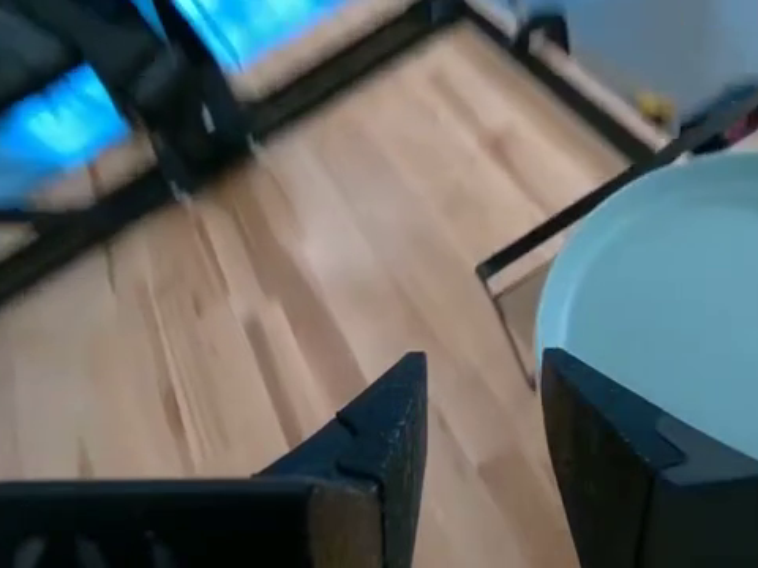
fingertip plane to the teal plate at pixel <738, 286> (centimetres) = 12.7
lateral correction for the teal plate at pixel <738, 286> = right
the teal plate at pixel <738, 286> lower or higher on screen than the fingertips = higher
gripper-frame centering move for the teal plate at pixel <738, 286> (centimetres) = right 13.0; down 2.8
